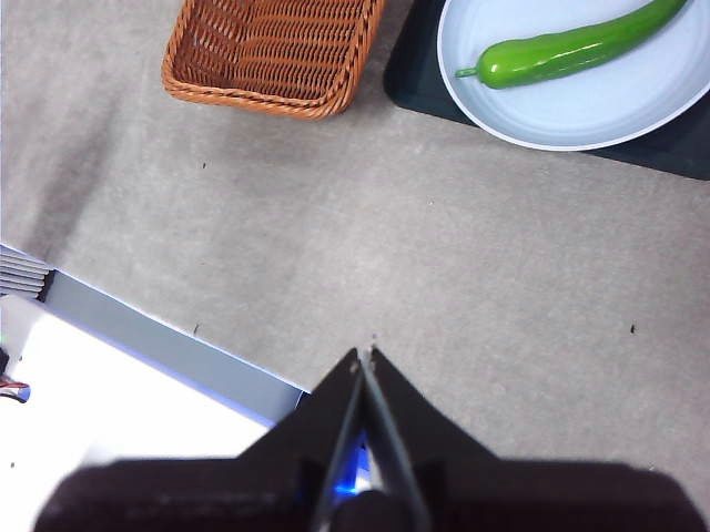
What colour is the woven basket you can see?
The woven basket is orange-brown.

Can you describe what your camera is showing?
My dark gripper is over a grey surface with a wicker basket and a green pepper on a pale round plate, which sits on a black tray, and a metal edge and a bright white area are at the lower left.

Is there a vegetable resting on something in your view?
Yes, there is.

depth from camera for the plate at (621, 116)
That's 13.5 inches.

